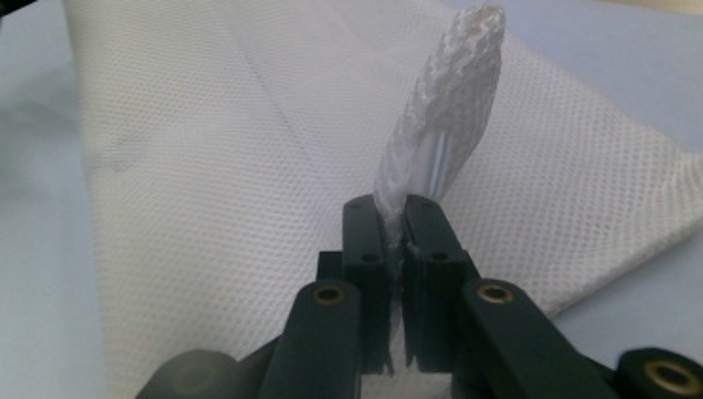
<question>How much distance separates the camera from the cloth at <239, 167>? Roughly is fine.</question>
<answer>22 centimetres</answer>
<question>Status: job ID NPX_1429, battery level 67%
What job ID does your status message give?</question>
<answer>NPX_1429</answer>
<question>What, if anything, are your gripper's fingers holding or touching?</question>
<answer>My gripper is pinching a piece of white mesh-like fabric.</answer>
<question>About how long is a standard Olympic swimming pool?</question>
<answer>A standard Olympic swimming pool is 50 metres long.</answer>
<question>Could you check which is nearer to the camera, the spot at <473, 48> or the spot at <486, 199>?</question>
<answer>the spot at <473, 48></answer>
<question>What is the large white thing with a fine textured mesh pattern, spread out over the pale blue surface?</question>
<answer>A white textured cloth</answer>
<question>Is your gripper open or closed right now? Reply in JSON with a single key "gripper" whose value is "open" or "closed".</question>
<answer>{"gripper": "closed"}</answer>
